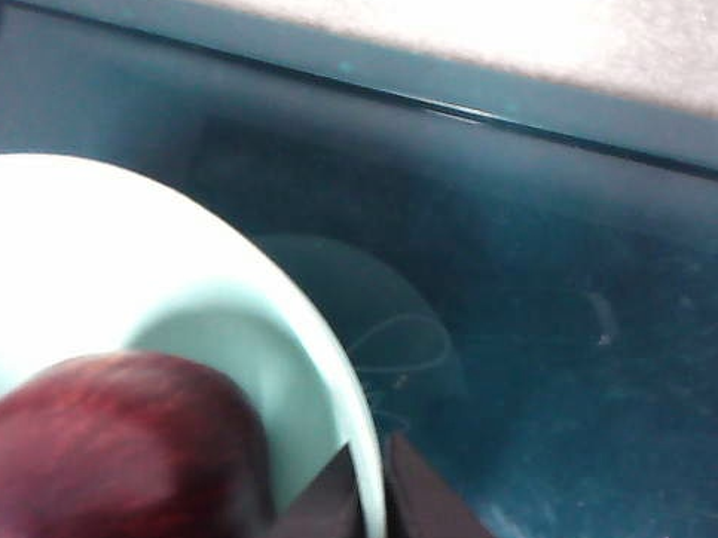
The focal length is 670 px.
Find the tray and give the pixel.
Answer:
(599, 315)

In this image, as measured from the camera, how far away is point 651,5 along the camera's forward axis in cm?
14.3

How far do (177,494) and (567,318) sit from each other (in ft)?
0.28

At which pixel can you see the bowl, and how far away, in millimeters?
(21, 254), 134 millimeters

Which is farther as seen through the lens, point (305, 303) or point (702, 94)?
point (702, 94)

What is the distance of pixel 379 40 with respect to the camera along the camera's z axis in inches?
6.15

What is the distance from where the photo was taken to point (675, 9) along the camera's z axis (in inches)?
5.60

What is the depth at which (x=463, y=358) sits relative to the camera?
14.6 cm

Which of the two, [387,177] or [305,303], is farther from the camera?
[387,177]

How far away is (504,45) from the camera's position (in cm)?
15.0

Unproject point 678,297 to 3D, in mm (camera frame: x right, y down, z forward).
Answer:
(65, 6, 136)

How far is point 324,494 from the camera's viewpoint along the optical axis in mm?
96

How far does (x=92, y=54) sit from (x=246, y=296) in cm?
8.3

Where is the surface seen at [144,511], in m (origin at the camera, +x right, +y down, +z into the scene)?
(-0.034, 0.038, 0.105)

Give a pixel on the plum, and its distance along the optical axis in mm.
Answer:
(95, 494), 103 mm

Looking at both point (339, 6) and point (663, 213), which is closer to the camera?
point (663, 213)

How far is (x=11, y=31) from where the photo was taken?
0.582ft

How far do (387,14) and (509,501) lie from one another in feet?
0.37

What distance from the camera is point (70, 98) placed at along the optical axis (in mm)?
172
